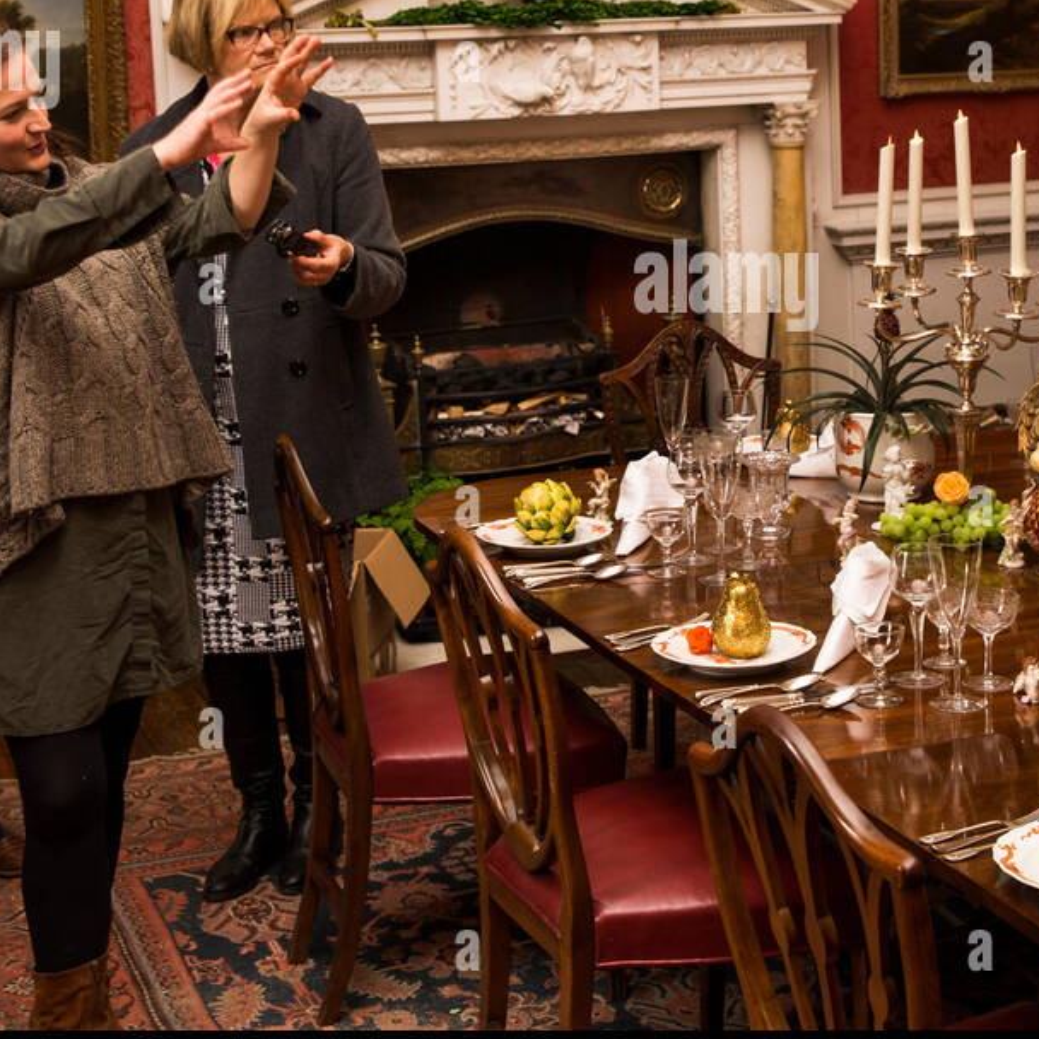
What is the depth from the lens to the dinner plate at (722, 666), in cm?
294.3
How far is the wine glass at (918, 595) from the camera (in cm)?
273.4
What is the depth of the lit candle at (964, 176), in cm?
333.5
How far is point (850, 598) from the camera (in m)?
2.820
